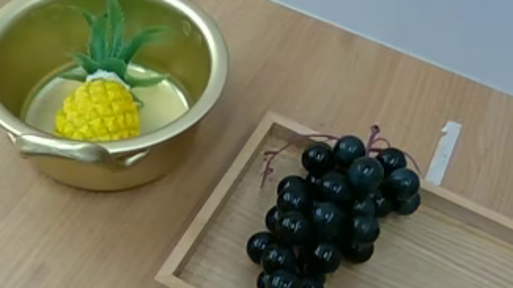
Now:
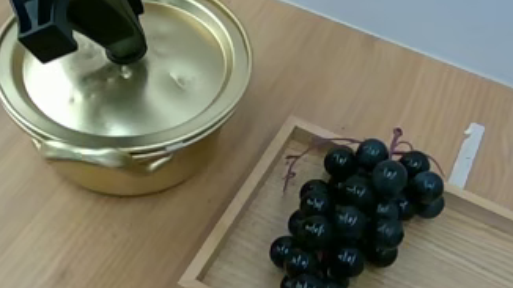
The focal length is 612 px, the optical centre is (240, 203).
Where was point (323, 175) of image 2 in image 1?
[300, 171]
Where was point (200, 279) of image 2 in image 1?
[177, 275]
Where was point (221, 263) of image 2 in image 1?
[198, 259]
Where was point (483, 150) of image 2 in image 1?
[460, 147]
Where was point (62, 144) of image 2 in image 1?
[37, 138]
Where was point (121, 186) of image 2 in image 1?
[98, 181]
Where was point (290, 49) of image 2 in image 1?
[269, 45]
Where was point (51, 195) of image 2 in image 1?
[27, 190]
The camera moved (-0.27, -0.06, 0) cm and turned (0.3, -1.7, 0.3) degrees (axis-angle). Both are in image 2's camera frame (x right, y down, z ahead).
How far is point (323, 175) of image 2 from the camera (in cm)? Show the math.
In image 1: (300, 171)
Lens distortion: small
Corrected for the turn = (300, 171) rotated by (-0.3, 1.7, -0.3) degrees = (318, 174)
Shift in x = 318 − 323 = -5 px, too small to triangulate
Estimated depth ≈ 43.7 cm
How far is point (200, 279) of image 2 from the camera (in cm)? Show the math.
In image 1: (177, 275)
Lens distortion: small
Corrected for the turn = (177, 275) rotated by (-0.3, 1.7, -0.3) degrees = (196, 278)
Shift in x = 196 − 200 = -4 px, too small to triangulate
Estimated depth ≈ 37.9 cm
